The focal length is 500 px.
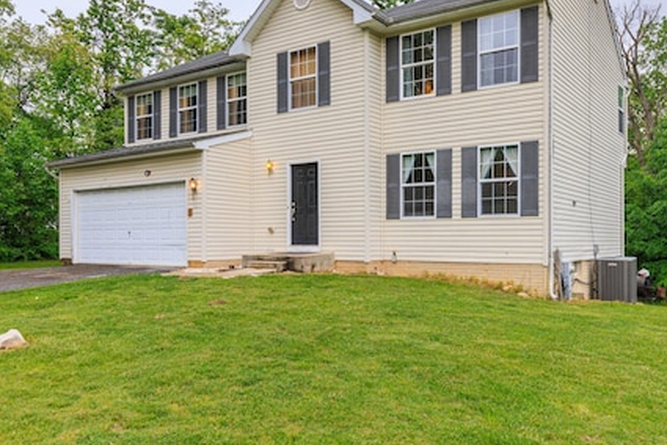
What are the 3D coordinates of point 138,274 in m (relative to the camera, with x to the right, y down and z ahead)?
(-4.07, 1.10, 10.34)

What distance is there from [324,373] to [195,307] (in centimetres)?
309

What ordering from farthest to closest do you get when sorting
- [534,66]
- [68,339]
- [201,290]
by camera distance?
[534,66]
[201,290]
[68,339]

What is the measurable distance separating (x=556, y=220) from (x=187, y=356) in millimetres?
7884

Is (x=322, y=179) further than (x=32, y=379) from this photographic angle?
Yes

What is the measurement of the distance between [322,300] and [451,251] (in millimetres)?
3972

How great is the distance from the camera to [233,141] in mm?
12302

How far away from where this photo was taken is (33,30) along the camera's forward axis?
2663 centimetres

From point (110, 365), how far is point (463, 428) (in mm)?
3330

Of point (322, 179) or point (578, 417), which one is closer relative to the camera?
point (578, 417)

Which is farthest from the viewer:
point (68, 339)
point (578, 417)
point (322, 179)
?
point (322, 179)

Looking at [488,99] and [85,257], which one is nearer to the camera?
[488,99]

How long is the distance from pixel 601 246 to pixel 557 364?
9035 mm

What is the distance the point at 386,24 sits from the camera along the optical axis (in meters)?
11.1

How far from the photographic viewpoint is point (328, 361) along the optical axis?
4891 millimetres

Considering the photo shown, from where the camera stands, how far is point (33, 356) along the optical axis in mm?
5060

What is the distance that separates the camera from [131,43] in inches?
1062

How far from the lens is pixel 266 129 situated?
12726mm

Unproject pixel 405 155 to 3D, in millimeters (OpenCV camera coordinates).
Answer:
(1621, -1499, 11282)

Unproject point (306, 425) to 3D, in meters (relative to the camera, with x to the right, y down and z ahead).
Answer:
(-0.19, 1.45, 3.53)

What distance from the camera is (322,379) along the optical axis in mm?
4382

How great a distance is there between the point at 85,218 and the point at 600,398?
13.5 meters

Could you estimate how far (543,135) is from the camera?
9757 millimetres
